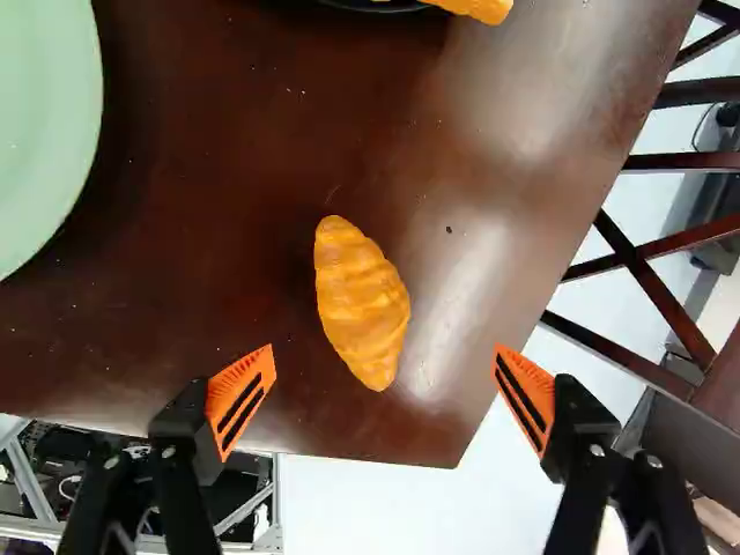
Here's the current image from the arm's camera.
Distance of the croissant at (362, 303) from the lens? 184 millimeters
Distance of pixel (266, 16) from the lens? 161 millimeters
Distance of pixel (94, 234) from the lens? 161 millimeters
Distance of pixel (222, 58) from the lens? 159 millimeters
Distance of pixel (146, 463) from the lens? 101 millimeters
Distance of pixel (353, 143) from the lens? 195 millimeters
